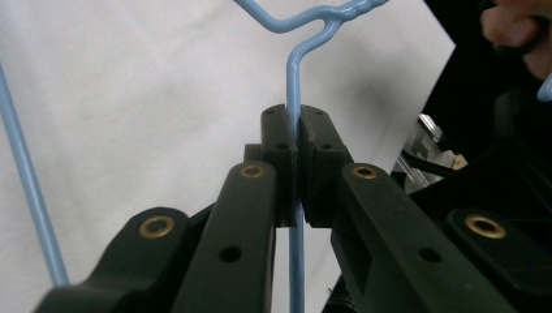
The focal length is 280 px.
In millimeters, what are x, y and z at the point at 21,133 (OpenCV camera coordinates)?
(-103, -9, 114)

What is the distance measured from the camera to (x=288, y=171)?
0.288ft

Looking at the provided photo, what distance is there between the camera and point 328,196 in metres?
0.085

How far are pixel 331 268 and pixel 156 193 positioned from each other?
0.114 m

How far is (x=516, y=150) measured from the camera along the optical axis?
0.867 feet

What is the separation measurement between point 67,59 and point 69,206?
69 millimetres

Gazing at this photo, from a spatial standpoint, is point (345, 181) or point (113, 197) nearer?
point (345, 181)

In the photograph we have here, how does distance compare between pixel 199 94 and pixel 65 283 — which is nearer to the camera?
pixel 65 283

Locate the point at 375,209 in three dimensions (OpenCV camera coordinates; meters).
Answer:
(0.022, 0.011, 0.062)

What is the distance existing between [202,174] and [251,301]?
11.5cm

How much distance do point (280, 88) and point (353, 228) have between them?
14.4 centimetres

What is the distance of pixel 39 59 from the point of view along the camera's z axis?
0.125 meters

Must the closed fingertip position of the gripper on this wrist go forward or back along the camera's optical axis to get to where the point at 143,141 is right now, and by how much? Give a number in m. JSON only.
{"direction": "forward", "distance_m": 0.032}

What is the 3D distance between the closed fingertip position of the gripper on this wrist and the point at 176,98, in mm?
81

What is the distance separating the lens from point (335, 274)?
0.178 metres

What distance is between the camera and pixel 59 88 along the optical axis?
126 mm

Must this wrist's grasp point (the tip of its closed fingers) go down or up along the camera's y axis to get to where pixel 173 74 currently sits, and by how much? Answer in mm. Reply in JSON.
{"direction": "up", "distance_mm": 41}

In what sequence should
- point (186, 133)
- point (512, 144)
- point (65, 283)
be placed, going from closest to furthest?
point (65, 283)
point (186, 133)
point (512, 144)

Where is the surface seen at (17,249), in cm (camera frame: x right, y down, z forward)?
(-9.6, 3.4, 10.4)

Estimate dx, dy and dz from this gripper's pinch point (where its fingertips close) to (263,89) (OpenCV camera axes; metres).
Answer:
(-0.013, -0.041, 0.083)

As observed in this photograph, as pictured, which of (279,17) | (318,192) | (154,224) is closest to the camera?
(154,224)

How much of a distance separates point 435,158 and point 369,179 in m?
1.851

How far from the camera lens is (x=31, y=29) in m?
0.127

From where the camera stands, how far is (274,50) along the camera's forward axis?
20.7cm

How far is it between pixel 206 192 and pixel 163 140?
35 millimetres

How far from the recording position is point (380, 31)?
0.304 metres
